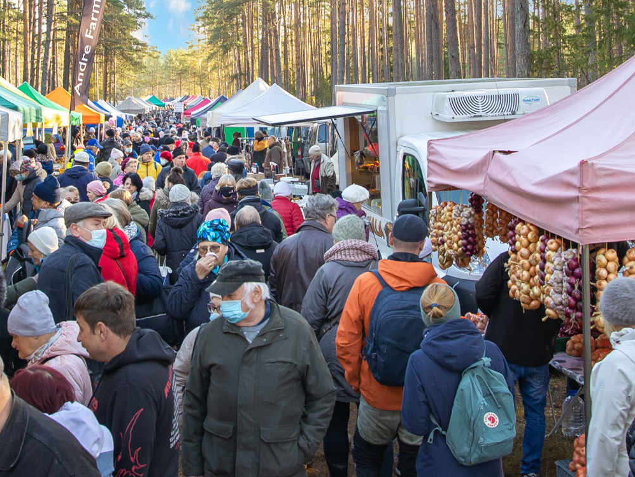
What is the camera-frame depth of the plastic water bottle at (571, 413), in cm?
528.1
